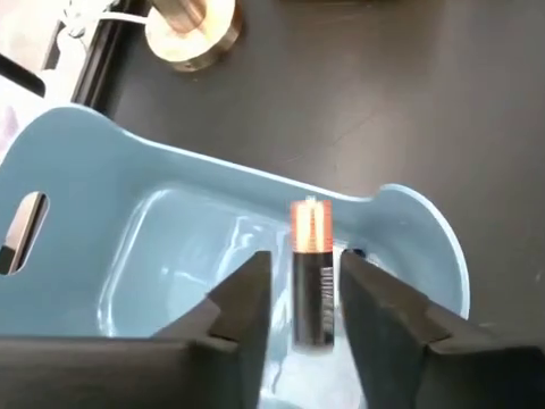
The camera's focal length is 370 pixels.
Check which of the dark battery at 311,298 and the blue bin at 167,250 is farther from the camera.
the blue bin
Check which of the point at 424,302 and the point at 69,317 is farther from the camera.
the point at 69,317
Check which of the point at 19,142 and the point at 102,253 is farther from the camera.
the point at 102,253
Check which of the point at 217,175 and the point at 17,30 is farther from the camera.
the point at 17,30
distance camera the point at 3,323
27.2 centimetres
